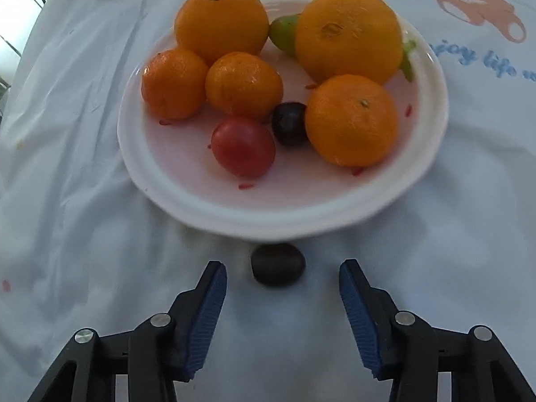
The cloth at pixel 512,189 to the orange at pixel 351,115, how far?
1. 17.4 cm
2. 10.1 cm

2

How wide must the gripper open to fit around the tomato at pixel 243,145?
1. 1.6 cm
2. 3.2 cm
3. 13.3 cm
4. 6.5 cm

2

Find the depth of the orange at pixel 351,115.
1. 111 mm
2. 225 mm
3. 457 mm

1

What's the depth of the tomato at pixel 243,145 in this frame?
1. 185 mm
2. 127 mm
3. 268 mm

2

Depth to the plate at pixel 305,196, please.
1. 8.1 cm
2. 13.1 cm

2

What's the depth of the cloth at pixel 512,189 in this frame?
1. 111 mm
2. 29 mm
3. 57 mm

1

